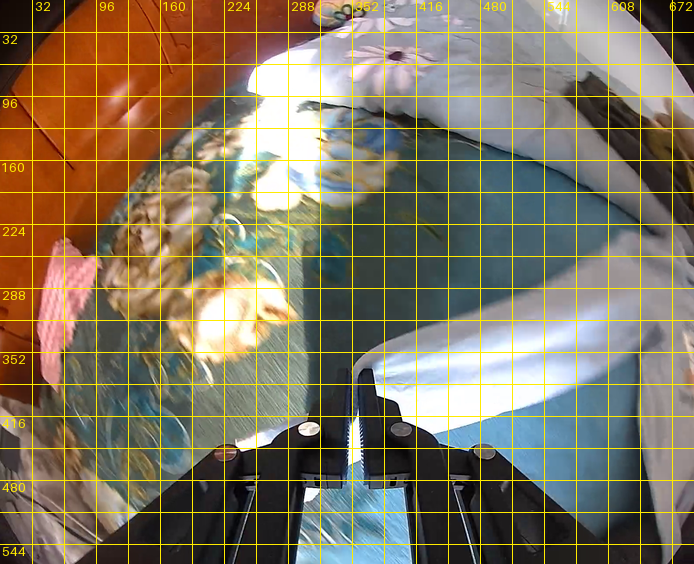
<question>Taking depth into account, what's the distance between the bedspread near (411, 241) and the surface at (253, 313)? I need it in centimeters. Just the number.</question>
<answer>14.8</answer>
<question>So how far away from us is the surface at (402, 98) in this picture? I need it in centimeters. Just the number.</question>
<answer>27.2</answer>
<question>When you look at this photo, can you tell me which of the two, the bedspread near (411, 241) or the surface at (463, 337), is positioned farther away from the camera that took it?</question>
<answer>bedspread near (411, 241)</answer>
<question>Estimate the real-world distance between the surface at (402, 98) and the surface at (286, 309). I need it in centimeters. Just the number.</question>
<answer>28.2</answer>
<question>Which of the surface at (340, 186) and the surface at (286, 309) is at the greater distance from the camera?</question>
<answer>surface at (340, 186)</answer>
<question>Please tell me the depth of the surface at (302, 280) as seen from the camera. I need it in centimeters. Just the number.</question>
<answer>22.6</answer>
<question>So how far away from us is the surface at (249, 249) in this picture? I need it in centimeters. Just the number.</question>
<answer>24.8</answer>
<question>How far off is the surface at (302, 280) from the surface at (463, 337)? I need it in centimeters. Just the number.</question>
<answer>13.8</answer>
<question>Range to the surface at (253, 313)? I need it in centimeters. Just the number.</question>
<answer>21.8</answer>
